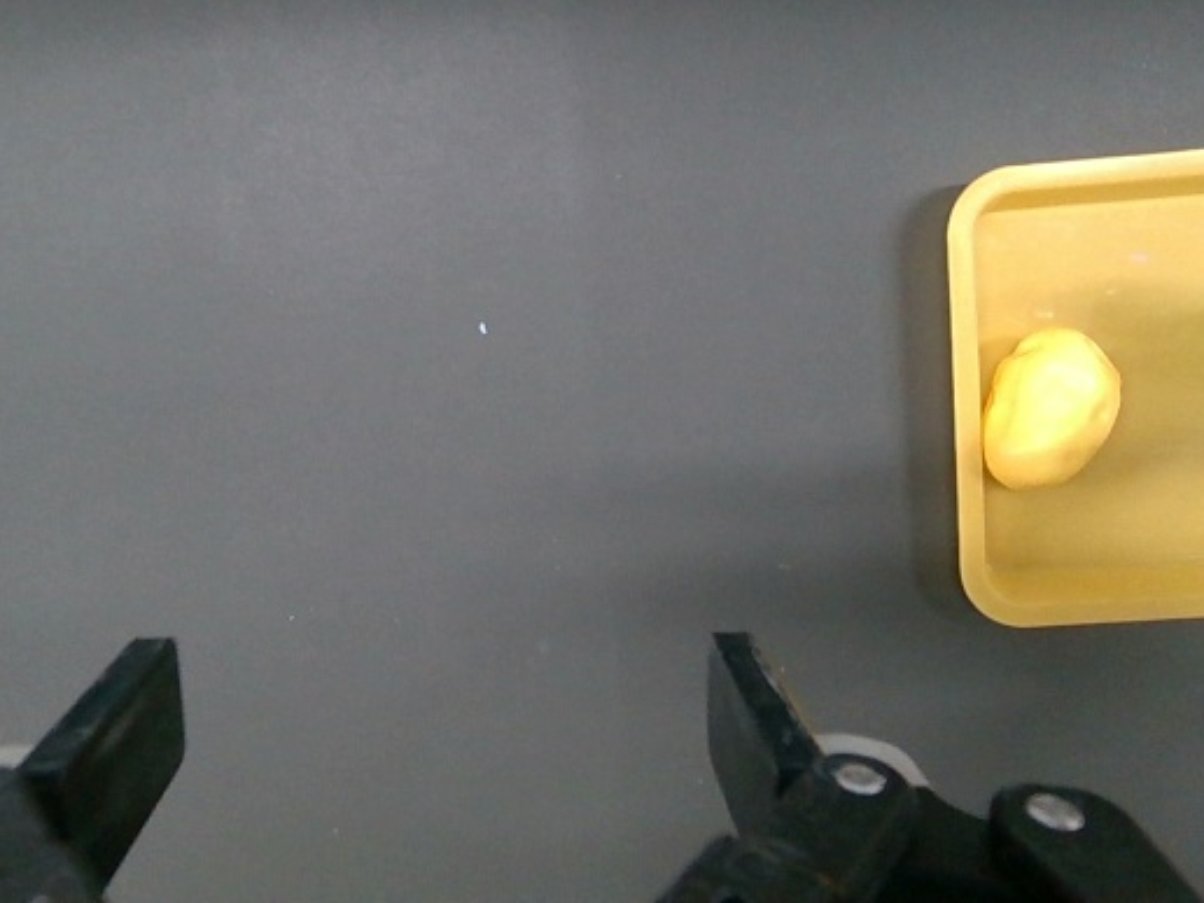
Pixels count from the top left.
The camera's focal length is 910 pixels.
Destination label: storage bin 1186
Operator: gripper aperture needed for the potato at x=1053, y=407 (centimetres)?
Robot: 8.8
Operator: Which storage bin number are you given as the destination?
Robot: The destination is storage bin 1186.
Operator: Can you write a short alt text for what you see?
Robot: A lumpy yellow object sits in a yellow tray on a dark grey surface, with black gripper fingers at the bottom edge.
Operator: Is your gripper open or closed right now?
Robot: My gripper is open, with its two fingers spread wide apart.
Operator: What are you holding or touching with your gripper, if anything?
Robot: I'm not holding anything; there is only bare dark surface visible between my fingers.
